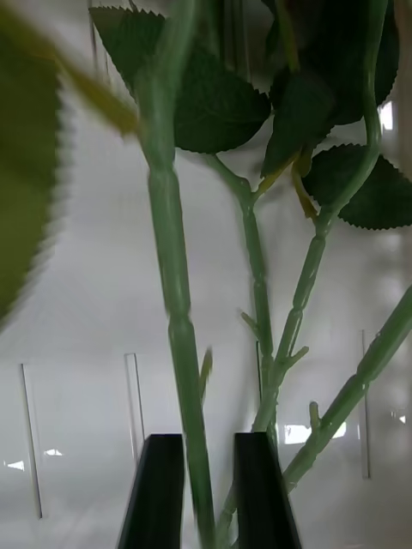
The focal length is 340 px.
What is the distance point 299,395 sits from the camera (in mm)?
156

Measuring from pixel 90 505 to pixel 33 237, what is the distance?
12.5cm

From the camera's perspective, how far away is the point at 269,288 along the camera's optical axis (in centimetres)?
15.2

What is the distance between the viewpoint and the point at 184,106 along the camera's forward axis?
0.383 feet

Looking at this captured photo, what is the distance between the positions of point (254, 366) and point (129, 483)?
0.079m

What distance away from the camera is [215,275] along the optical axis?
15.0cm

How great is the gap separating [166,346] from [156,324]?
1.1cm

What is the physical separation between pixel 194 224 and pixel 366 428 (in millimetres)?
126

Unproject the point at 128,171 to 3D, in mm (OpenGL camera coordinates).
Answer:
(-31, 45, -145)

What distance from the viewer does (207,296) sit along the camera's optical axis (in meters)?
0.150

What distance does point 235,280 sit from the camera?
0.150 m

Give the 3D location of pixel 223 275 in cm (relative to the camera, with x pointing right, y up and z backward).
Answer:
(1.0, 0.0, -15.0)

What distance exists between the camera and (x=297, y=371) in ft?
0.508

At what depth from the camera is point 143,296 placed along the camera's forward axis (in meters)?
0.149

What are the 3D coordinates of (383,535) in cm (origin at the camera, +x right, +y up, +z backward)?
(8.7, -12.5, -16.0)

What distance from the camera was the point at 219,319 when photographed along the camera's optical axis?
15.1 cm

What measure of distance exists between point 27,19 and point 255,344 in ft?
0.551

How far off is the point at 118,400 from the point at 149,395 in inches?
0.55
